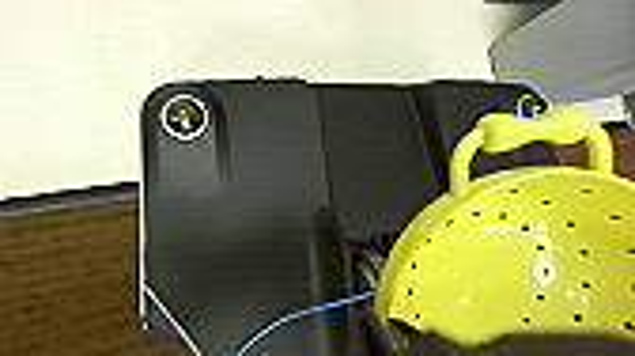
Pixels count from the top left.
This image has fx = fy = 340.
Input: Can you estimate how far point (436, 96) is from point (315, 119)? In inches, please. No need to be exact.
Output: 8 inches
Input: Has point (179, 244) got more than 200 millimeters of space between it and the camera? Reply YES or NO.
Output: YES
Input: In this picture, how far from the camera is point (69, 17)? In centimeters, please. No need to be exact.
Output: 66 centimeters
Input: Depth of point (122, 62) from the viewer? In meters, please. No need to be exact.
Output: 0.68 meters
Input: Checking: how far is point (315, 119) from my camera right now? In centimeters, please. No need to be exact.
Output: 47 centimeters
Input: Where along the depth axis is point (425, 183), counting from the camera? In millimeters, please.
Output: 525 millimeters
